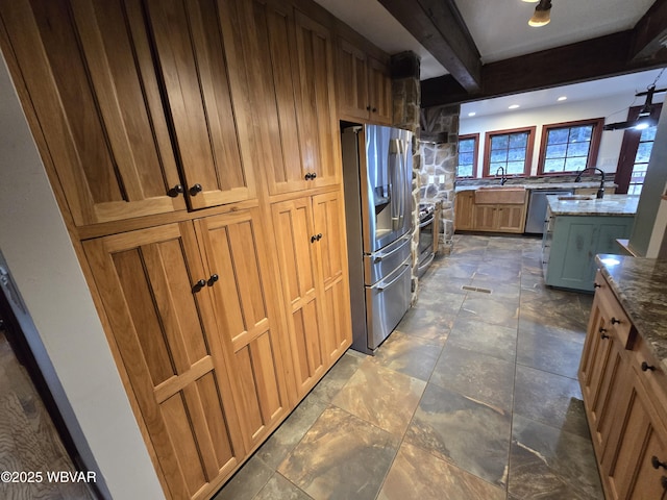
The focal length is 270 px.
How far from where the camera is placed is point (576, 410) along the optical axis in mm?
1573

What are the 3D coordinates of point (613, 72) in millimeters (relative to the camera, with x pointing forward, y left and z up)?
(2346, -2441, 1550)

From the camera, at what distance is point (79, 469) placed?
2.70 ft

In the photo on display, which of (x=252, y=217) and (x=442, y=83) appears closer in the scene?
(x=252, y=217)

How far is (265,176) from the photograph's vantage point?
1272 mm

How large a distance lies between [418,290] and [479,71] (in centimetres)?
239

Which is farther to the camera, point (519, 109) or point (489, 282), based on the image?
point (519, 109)

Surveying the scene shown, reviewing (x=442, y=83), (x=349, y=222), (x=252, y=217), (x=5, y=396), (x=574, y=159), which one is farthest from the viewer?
(x=574, y=159)

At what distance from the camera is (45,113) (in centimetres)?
67

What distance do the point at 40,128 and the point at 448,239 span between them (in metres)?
4.49

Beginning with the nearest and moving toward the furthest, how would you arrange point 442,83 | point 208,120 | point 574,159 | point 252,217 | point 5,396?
point 5,396 → point 208,120 → point 252,217 → point 442,83 → point 574,159

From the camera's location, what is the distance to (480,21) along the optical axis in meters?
1.98

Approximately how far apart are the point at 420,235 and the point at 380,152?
5.23ft

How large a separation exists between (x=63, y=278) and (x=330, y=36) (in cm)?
174

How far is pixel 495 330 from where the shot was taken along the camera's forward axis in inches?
93.0

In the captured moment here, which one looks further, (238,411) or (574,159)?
(574,159)

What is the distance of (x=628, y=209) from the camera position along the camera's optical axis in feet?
8.30

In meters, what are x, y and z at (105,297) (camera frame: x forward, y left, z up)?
(0.81, 0.69, -0.14)

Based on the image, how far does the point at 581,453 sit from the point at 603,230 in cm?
218

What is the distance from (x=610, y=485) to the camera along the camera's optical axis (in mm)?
1081

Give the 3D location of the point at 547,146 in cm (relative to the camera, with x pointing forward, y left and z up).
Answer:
(521, -415, 201)

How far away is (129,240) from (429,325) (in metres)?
2.38

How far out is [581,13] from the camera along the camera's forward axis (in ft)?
6.28
